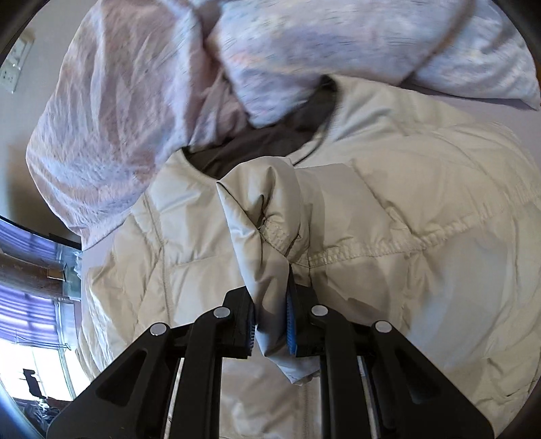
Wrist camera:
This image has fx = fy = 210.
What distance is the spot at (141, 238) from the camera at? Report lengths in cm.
21.5 centimeters, roughly.
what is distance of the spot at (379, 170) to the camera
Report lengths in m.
Around 0.122 meters.
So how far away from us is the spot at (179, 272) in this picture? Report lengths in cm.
Around 17.7 centimeters.
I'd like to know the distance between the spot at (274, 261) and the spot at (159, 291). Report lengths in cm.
My estimate is 15.2 centimeters.
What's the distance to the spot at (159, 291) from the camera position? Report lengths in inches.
7.0 inches, roughly.
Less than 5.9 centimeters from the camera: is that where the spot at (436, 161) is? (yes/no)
no
